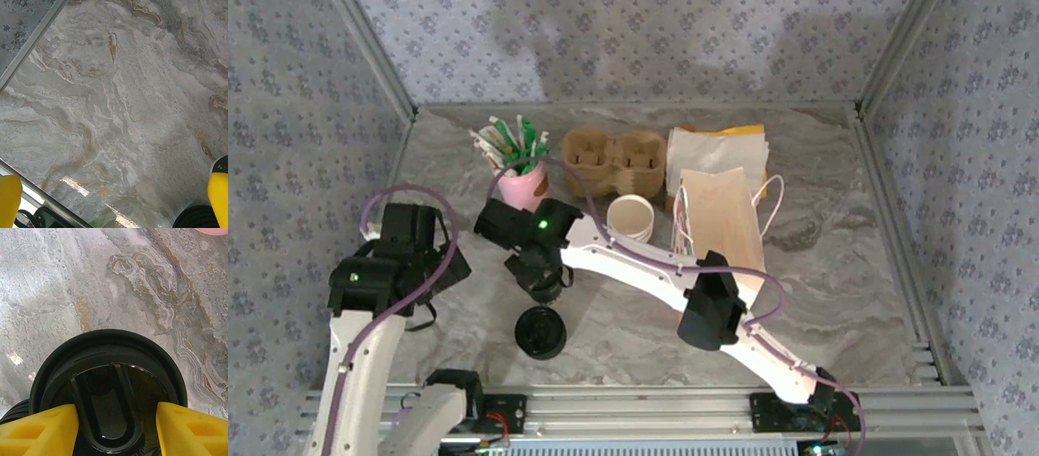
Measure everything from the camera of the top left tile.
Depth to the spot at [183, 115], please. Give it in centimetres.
~30.3 cm
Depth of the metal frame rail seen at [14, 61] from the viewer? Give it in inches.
~13.5 in
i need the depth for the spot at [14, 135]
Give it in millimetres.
~306 mm
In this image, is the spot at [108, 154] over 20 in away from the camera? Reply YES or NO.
NO
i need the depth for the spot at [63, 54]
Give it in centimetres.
~31.8 cm
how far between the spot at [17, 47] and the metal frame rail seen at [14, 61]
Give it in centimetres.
~3.6 cm
